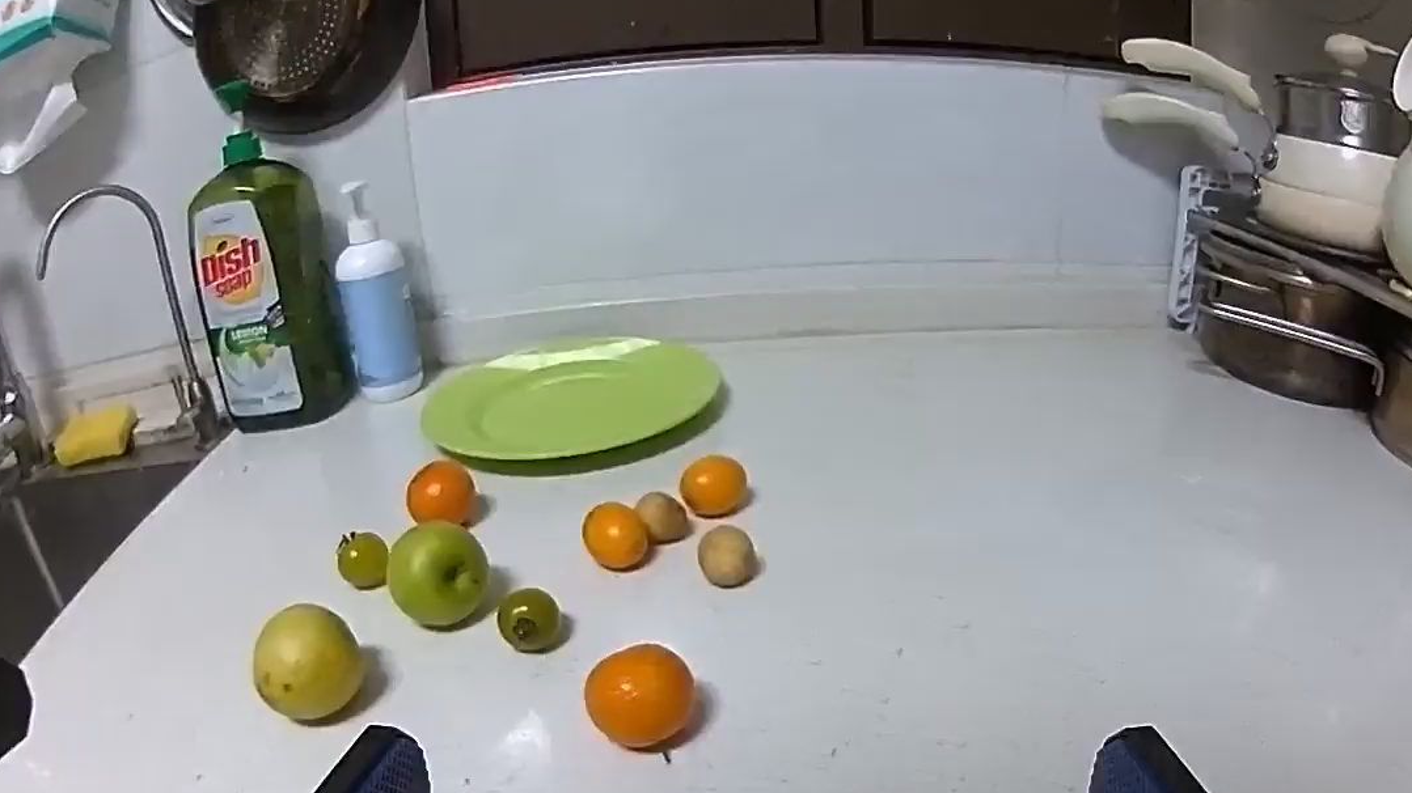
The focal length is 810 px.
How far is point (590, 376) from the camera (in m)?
0.632
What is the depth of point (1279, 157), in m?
0.537
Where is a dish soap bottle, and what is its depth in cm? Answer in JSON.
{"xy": [257, 237], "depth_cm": 51.6}
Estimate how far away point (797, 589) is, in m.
0.383
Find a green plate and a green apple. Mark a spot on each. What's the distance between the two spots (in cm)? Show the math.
Green plate: at (584, 397), depth ≈ 59.7 cm
Green apple: at (438, 573), depth ≈ 34.6 cm
Gap in the image plane ≈ 10.9 cm
Depth gap = 59.7 − 34.6 = 25.1 cm
Total distance = √(gap in the image plane² + depth gap²) = √(10.9² + 25.1²) = 27.4 cm
